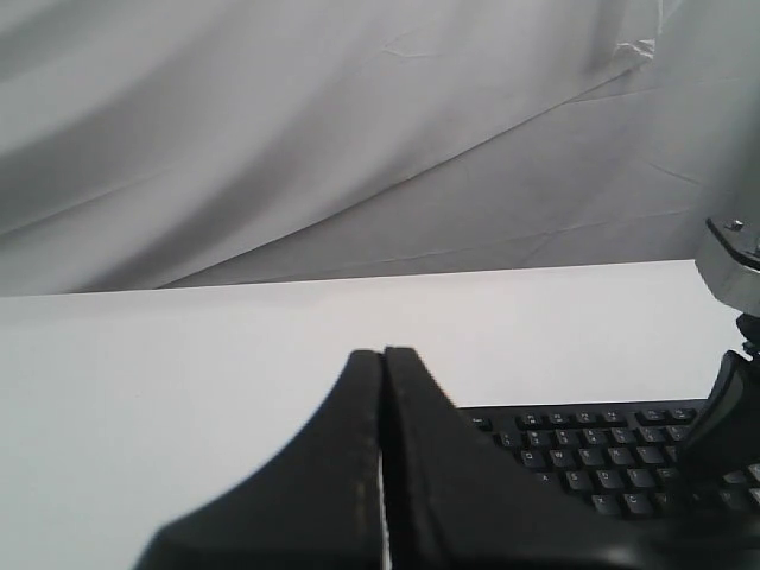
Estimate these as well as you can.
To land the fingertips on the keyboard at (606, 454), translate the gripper eleven centimetres right, eleven centimetres down and thirteen centimetres forward.
